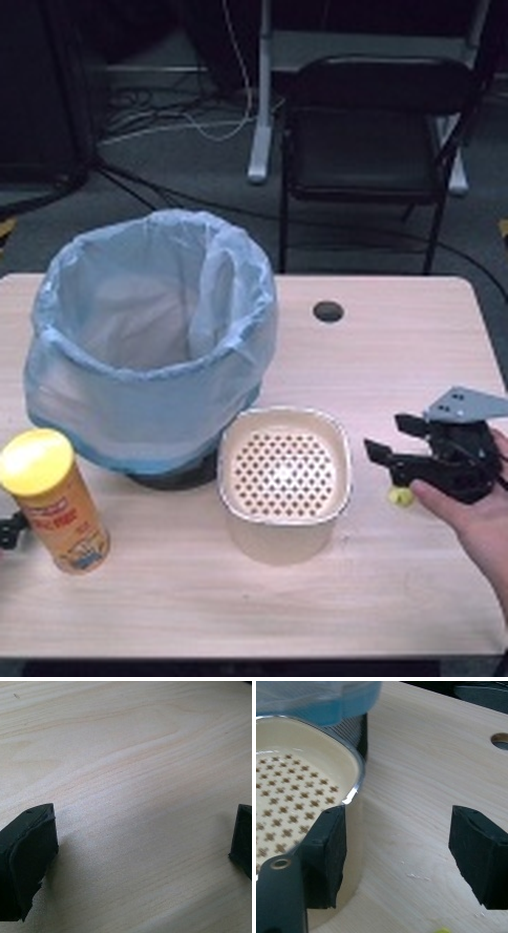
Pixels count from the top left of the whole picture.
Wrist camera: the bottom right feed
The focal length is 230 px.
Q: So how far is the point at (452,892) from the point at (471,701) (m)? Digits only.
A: 1.902
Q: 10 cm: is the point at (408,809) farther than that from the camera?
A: yes
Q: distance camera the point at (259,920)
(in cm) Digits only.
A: 4.8
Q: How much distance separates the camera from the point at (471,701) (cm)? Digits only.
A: 177.5
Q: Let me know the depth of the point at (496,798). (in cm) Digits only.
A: 29.9
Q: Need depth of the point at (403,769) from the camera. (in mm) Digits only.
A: 339
